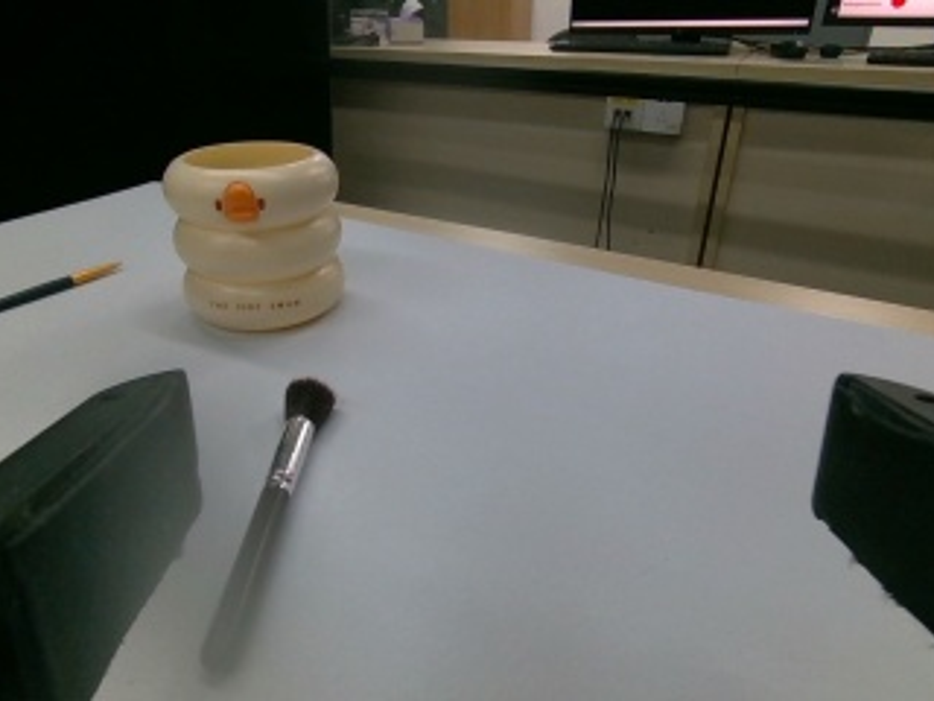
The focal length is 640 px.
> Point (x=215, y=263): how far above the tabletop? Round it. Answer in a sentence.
Measured up from the tabletop, point (x=215, y=263) is at 5 centimeters.
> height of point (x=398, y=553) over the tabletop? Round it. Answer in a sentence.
Point (x=398, y=553) is 0 centimeters above the tabletop.
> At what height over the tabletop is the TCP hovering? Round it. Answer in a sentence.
The fingertips are 12 centimeters off the tabletop.
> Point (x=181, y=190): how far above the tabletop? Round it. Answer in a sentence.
Measured up from the tabletop, point (x=181, y=190) is at 9 centimeters.
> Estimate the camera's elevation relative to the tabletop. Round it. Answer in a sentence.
The lens's height over the tabletop is 18 centimeters.
